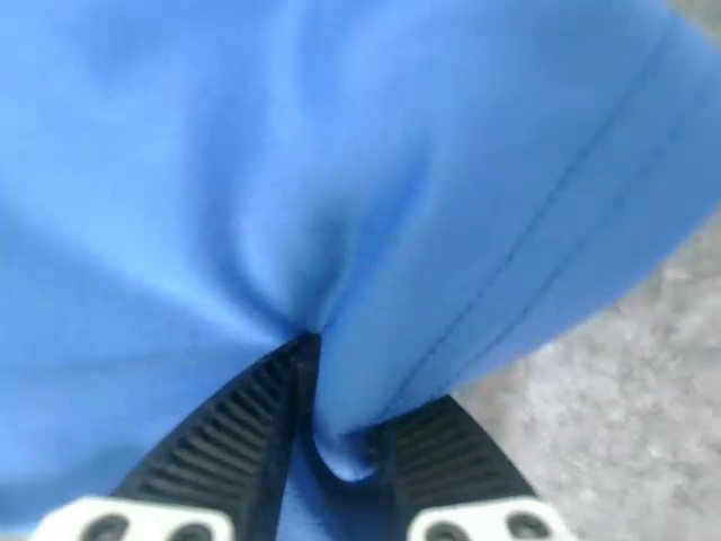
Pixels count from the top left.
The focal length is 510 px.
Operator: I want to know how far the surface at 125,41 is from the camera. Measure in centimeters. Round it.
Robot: 10
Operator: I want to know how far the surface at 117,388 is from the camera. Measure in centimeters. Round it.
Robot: 13
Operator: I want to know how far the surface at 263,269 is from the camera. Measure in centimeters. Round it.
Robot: 12
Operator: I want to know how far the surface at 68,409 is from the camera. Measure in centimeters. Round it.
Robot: 14
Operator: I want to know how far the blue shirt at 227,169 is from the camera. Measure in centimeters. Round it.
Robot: 11
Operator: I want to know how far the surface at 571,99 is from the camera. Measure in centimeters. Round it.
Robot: 10
